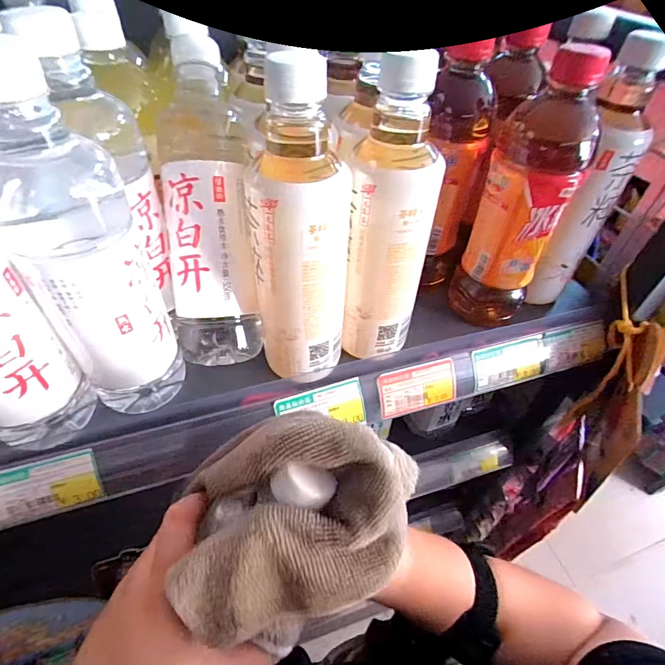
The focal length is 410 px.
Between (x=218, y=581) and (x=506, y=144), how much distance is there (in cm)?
32.3

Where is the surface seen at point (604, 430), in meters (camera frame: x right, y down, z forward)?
(0.283, 0.102, 0.424)

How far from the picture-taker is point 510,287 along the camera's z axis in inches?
13.75

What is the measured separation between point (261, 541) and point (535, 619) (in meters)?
0.23

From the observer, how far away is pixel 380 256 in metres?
0.27

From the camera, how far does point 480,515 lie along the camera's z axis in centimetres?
81.1

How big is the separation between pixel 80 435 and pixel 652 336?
1.581 ft

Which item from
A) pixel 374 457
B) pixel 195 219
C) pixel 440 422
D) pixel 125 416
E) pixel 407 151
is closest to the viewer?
pixel 374 457

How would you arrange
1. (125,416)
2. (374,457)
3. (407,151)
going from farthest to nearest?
(125,416) → (407,151) → (374,457)

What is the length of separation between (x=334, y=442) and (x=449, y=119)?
0.845 ft

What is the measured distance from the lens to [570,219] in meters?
0.34

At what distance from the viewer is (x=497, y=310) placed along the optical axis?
38.7cm

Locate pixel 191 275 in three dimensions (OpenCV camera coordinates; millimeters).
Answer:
(-98, -39, 283)

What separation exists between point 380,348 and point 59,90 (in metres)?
0.26

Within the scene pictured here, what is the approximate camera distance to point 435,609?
9.93 inches

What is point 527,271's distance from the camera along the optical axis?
338 millimetres

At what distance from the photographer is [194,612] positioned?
189 mm

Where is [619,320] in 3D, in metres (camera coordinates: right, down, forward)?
(0.266, -0.011, 0.377)

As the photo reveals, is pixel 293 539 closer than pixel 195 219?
Yes

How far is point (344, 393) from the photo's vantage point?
33.2cm

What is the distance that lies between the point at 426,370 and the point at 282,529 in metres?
0.20

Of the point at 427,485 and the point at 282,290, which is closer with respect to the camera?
the point at 282,290

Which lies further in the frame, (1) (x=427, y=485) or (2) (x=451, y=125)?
(1) (x=427, y=485)
